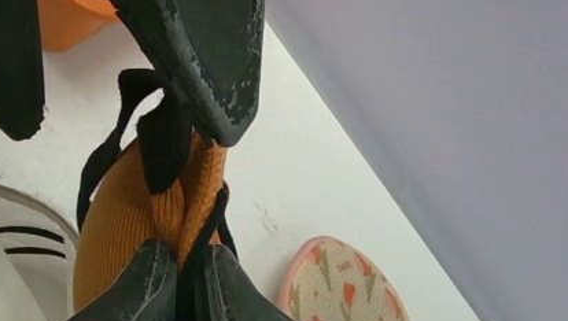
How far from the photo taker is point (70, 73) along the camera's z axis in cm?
53.0

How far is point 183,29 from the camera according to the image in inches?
4.11

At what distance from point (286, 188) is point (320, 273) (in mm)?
125

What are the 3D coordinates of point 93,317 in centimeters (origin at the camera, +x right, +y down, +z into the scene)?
(-2.9, 2.4, 8.7)

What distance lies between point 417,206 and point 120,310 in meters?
0.702

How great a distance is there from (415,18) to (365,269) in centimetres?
28.9

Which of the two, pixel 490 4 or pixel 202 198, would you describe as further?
pixel 490 4

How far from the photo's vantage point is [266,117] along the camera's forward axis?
2.238 feet

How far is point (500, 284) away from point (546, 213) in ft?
0.364

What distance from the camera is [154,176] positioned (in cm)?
14.1

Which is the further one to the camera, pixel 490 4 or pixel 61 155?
pixel 490 4

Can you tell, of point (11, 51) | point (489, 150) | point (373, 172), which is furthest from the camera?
point (373, 172)

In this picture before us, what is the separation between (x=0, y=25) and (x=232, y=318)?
130mm

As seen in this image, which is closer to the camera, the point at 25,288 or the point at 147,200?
the point at 147,200

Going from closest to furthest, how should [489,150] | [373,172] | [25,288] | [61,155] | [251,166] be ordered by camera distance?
[25,288] < [61,155] < [251,166] < [489,150] < [373,172]

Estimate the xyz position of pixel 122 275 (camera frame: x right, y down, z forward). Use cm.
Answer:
(-3.0, 2.1, 10.8)

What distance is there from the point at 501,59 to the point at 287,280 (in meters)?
0.332

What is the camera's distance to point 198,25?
108mm

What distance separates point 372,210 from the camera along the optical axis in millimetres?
725

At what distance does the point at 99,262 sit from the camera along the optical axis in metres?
0.138

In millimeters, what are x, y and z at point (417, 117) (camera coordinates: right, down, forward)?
(153, -50, 731)

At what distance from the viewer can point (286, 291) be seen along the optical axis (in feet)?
1.692

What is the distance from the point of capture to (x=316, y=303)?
53.2cm
